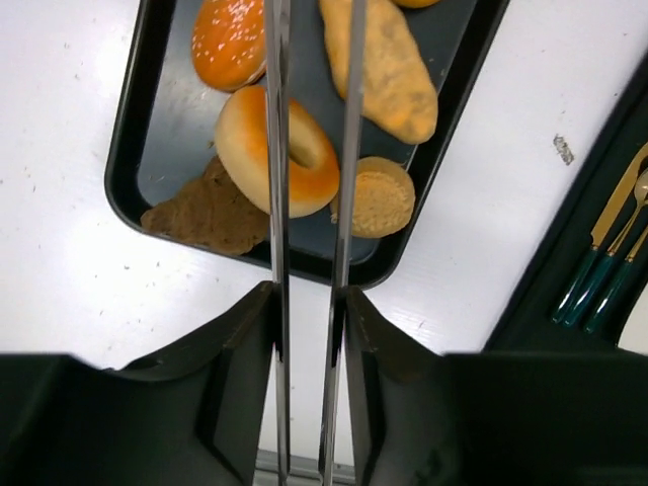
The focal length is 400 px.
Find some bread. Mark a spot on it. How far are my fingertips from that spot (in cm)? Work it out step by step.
Where the fingertips would meet: at (307, 291), depth ≈ 14.9 cm
Bread: at (383, 205), depth ≈ 30.6 cm
Ahead = object depth - fingertip depth = 30.6 - 14.9 = 15.7 cm
Right of the fingertips ≈ 5.1 cm
Down from the fingertips ≈ -4.9 cm
Straight-line distance = √(ahead² + right² + down²) = √(15.7² + 5.1² + (-4.9)²) = 17.2 cm
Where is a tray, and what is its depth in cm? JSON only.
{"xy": [167, 113], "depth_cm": 30.1}
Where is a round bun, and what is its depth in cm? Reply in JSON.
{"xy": [239, 134], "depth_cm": 24.9}
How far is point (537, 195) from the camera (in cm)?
36.3
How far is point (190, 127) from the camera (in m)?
0.306
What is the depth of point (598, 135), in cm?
35.2
